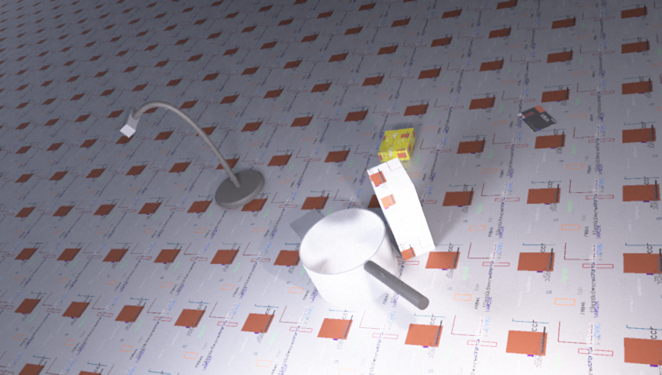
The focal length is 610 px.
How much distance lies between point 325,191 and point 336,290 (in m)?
0.371

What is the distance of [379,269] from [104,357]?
2.069ft

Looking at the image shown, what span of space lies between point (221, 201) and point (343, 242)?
16.06 inches

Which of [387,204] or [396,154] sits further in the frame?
[396,154]

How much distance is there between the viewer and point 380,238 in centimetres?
121.8

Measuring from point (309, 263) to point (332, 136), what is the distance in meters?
0.504

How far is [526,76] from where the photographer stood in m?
1.509

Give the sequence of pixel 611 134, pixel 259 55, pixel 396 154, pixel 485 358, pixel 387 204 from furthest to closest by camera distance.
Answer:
pixel 259 55
pixel 396 154
pixel 611 134
pixel 387 204
pixel 485 358

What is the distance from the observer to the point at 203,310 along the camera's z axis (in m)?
1.271

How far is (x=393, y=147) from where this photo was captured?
4.688ft

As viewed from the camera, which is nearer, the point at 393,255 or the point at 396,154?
the point at 393,255

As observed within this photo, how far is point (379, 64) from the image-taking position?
1.815 m

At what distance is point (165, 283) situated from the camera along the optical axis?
1382mm

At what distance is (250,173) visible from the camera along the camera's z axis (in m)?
1.574

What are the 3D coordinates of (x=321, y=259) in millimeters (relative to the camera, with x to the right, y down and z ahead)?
(-20, 145, 1235)

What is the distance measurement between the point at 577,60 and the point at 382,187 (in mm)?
706

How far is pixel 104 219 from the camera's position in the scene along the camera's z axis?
66.19 inches

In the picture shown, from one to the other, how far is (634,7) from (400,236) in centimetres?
96.0

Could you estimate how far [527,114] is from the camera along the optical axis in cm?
139.4

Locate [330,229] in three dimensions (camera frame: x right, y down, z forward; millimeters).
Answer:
(-1, 84, 1228)

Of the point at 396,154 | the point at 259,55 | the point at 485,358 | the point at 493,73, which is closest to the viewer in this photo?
the point at 485,358

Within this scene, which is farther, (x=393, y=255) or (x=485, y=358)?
(x=393, y=255)

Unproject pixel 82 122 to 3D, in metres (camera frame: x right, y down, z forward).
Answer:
(-0.917, -0.240, 2.261)
